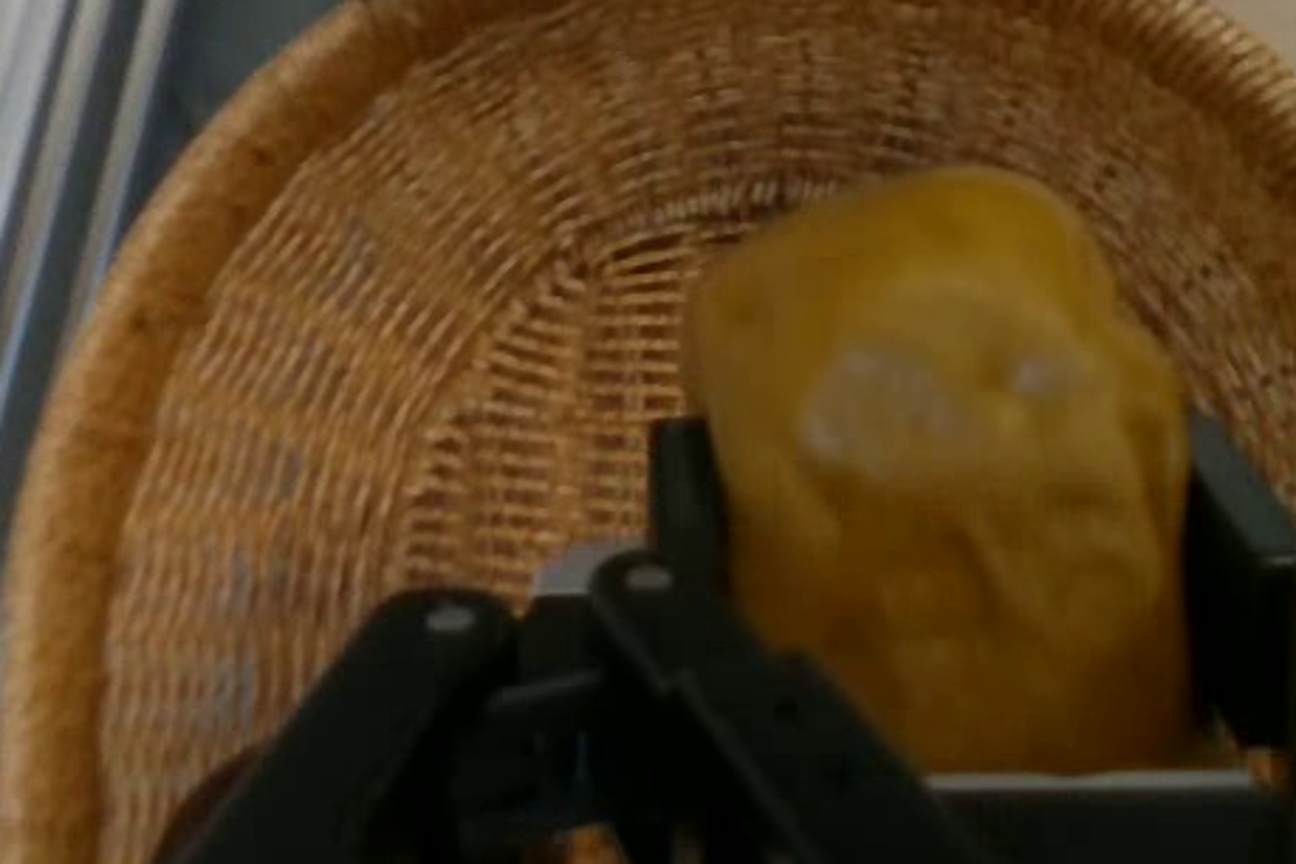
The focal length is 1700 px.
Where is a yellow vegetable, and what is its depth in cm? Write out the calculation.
Position in the image: (924, 382)
Edges: (723, 494), (1187, 456)
Size in pixels = √((1187 − 723)² + (494 − 456)²) = 466 px
Real size ≈ 4.4 cm
Depth = focal length × real size ÷ size in pixels = 1700 × 4.4 ÷ 466 = 16.1 cm
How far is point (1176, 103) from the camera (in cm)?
29.3
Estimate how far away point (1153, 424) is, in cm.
16.3
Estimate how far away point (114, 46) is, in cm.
47.2
